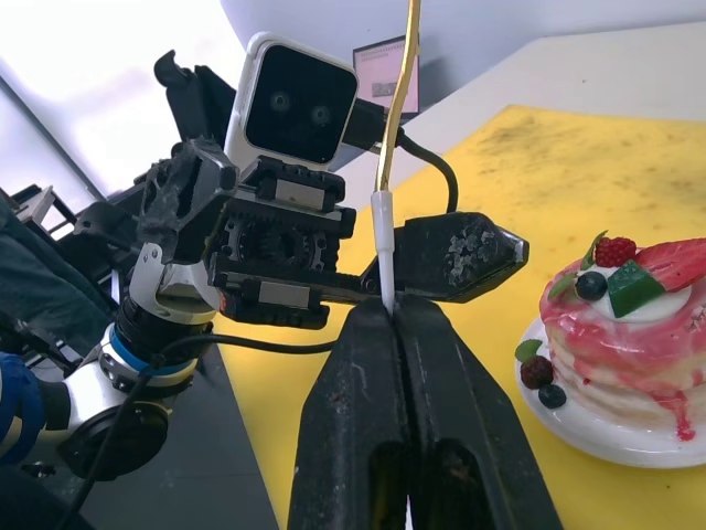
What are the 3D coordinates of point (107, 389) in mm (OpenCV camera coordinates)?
(-173, 87, 295)

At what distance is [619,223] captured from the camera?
34.2 cm

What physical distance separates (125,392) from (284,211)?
0.22 metres

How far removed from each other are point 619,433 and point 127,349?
0.30 metres

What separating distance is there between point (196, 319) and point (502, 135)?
0.44 metres

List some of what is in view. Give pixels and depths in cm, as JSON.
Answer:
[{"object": "pink cake", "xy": [631, 332], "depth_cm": 19.5}]

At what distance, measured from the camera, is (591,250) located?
22.5 cm

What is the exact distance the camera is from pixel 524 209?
0.41 metres

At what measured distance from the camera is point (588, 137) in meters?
0.46

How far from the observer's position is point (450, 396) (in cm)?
6.3

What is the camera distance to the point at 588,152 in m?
0.43

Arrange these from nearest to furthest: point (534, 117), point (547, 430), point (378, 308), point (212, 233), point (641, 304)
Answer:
point (378, 308), point (212, 233), point (641, 304), point (547, 430), point (534, 117)

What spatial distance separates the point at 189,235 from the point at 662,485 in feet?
0.80

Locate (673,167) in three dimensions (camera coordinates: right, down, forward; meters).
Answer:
(0.272, -0.084, 0.364)

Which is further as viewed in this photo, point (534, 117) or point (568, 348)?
point (534, 117)

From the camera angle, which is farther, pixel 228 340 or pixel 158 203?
pixel 228 340

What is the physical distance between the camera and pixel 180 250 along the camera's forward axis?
150 mm

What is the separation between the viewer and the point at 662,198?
34.3cm
